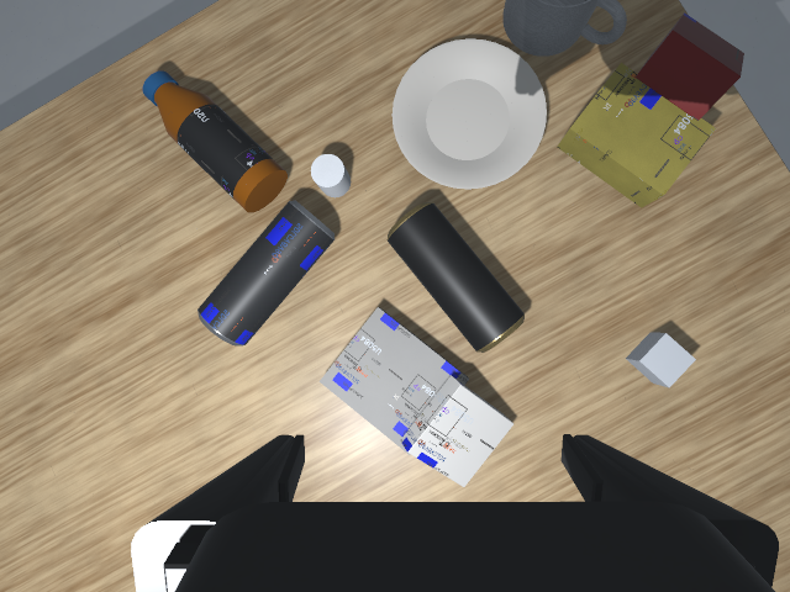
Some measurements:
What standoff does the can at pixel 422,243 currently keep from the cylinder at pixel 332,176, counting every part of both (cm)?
6.2 centimeters

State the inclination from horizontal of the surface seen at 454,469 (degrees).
29°

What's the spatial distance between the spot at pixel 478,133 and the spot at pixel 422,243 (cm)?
13.1 centimeters

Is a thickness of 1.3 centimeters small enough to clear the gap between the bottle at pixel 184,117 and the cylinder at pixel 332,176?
Yes

